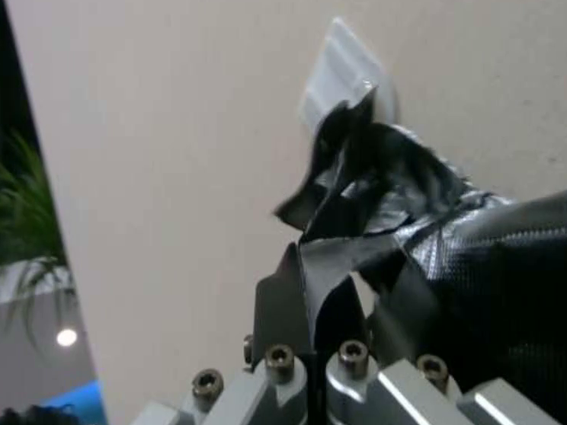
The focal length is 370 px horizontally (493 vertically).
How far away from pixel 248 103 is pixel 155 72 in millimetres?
143

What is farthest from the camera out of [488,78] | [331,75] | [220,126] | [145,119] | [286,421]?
[145,119]

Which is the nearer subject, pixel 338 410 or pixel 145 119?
pixel 338 410

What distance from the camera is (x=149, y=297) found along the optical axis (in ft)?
1.399

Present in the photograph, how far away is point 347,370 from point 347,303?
2.5 centimetres

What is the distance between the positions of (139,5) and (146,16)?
0.016 m

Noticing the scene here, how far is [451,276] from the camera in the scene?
0.342 feet

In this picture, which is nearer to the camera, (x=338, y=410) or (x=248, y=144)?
(x=338, y=410)

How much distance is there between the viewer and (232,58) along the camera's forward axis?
25.3 cm

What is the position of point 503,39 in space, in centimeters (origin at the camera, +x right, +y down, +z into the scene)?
(7.4, -4.4, 12.8)

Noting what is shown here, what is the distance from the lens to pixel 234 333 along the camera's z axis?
303 millimetres

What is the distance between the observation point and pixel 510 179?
0.135m

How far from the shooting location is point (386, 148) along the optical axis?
139 mm

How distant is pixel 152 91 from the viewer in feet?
1.163

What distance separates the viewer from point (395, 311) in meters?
0.122

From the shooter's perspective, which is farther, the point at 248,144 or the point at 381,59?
the point at 248,144

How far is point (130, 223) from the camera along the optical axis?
17.53 inches

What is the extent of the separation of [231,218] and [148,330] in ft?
0.775

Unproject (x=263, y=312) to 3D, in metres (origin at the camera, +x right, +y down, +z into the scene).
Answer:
(-0.006, 0.024, 0.116)

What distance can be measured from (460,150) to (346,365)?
0.091 metres

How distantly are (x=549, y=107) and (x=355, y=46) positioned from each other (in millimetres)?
85

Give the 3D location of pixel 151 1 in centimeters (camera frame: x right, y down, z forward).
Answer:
(-11.8, -14.0, 33.0)

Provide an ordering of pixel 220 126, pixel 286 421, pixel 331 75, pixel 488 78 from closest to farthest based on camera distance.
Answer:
pixel 286 421, pixel 488 78, pixel 331 75, pixel 220 126
